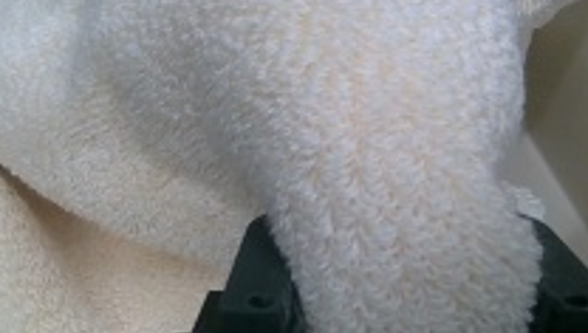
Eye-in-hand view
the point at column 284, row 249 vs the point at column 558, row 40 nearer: the point at column 284, row 249
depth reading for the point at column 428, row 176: 8.5 centimetres
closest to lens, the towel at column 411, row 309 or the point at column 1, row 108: the towel at column 411, row 309
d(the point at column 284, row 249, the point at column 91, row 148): 5.6 centimetres
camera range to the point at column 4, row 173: 13.8 centimetres
